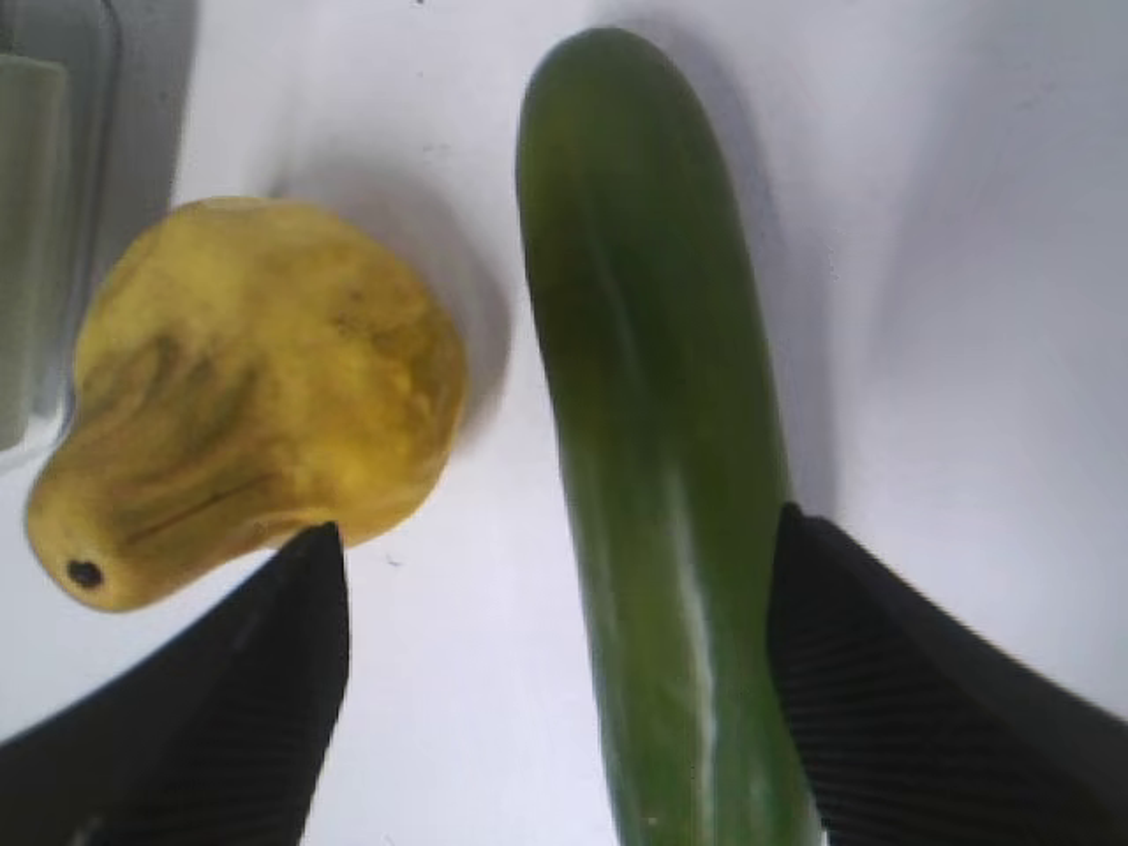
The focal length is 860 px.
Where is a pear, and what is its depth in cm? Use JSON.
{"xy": [267, 406], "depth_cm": 14.5}
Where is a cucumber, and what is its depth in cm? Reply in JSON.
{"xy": [653, 443], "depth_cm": 14.5}
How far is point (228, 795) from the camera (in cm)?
8.0
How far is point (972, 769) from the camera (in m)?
0.069
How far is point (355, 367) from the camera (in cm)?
15.4
